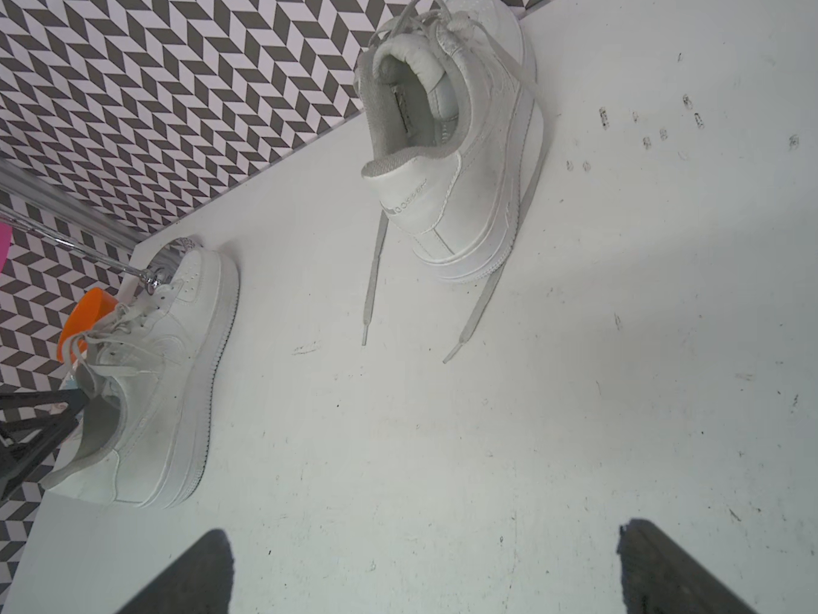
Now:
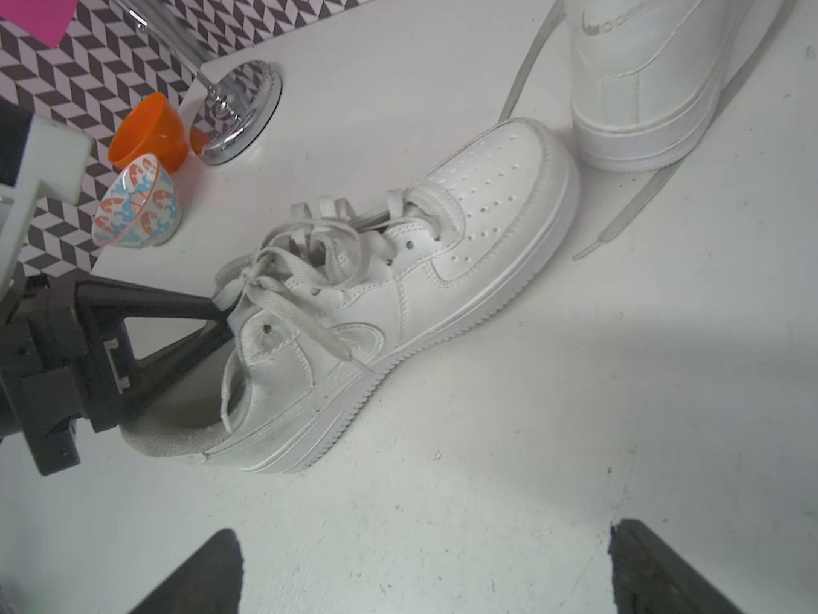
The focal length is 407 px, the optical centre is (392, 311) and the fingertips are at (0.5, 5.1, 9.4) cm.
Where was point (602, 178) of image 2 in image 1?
[452, 290]
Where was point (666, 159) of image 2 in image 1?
[490, 267]
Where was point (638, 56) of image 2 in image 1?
[428, 220]
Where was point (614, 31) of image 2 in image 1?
[403, 211]
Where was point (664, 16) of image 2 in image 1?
[432, 195]
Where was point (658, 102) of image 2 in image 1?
[461, 238]
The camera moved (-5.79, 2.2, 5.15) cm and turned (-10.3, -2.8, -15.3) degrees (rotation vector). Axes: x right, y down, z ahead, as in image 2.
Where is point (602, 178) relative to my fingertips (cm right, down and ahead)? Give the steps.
Same point in image 1: (452, 290)
Lens distortion: small
With the camera's turn undone = (452, 290) rotated by (10.3, 2.8, 15.3) degrees = (487, 236)
Disparity in x = 487 - 602 = -115 px
Pixels from centre = 487 - 392 = 95 px
Depth = (focal length * move right - pixels from centre * move ahead) / disparity = (407 * (-5.79) - 95 * 5.15) / (-115) = (-2356.53 - 489.25) / (-115) = -2845.78 / (-115) = 24.7 cm
Right of the camera ≈ 12.7 cm
Down from the camera ≈ -7.6 cm
Offset = (right, down, depth) - fingertips = (12.7, -7.6, 24.7) - (0.5, 5.1, 9.4) = (12.2, -12.7, 15.3) cm
Is that point where the fingertips would close? no
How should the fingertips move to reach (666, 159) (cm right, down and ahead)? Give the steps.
Same point in image 1: (490, 267)
Lens distortion: small
With the camera's turn undone = (490, 267) rotated by (10.3, 2.8, 15.3) degrees = (533, 222)
Disparity in x = 533 - 666 = -133 px
Pixels from centre = 533 - 392 = 141 px
Depth = (focal length * move right - pixels from centre * move ahead) / disparity = (407 * (-5.79) - 141 * 5.15) / (-133) = (-2356.53 - 726.15) / (-133) = -3082.68 / (-133) = 23.2 cm
Right of the camera ≈ 15.6 cm
Down from the camera ≈ -8.1 cm
Offset = (right, down, depth) - fingertips = (15.6, -8.1, 23.2) - (0.5, 5.1, 9.4) = (15.1, -13.2, 13.8) cm
Is that point where the fingertips would close? no
